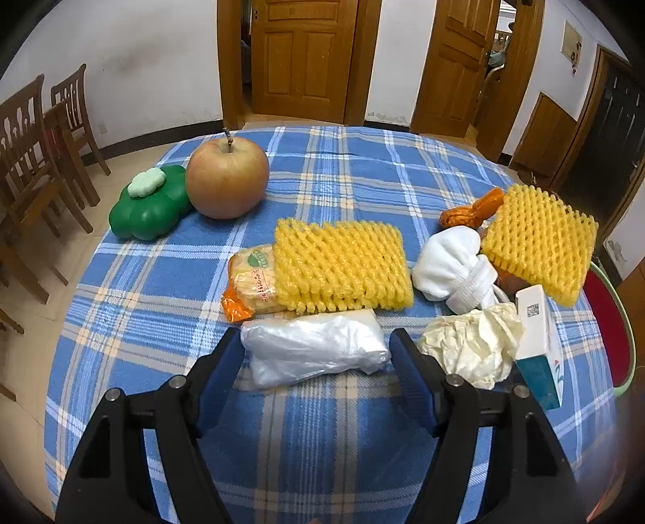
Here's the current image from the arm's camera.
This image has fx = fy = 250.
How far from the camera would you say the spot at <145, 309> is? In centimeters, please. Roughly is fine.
That's 14 centimeters.
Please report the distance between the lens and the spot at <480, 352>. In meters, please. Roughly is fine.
Looks like 0.08 meters.
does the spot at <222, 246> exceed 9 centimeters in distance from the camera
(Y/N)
Y.
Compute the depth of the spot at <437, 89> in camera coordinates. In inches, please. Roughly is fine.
58 inches or so.
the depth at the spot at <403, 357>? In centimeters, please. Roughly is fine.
The spot at <403, 357> sits about 9 centimeters away.
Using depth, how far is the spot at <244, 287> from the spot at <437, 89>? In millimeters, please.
About 2233 millimeters, straight-line.
